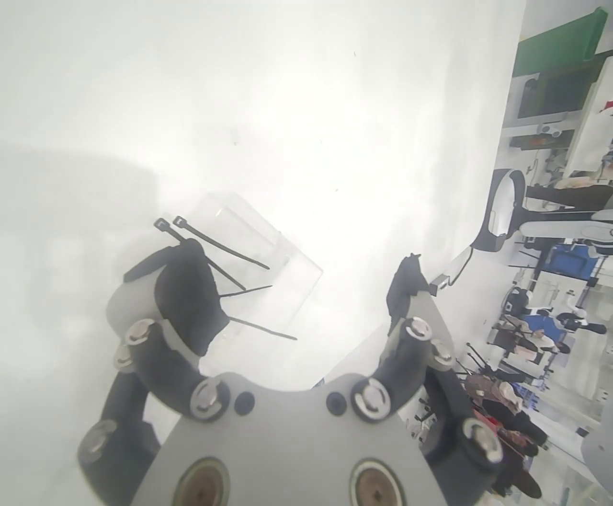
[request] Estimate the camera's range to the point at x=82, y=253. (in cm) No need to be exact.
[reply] 12 centimetres
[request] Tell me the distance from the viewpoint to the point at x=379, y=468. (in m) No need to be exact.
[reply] 0.05 metres
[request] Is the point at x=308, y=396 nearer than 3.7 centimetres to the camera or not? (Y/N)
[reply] N
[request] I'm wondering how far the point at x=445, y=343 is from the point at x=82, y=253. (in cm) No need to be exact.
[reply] 18 centimetres
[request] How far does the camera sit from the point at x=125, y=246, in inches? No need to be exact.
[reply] 5 inches
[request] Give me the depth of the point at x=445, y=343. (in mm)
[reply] 81 millimetres
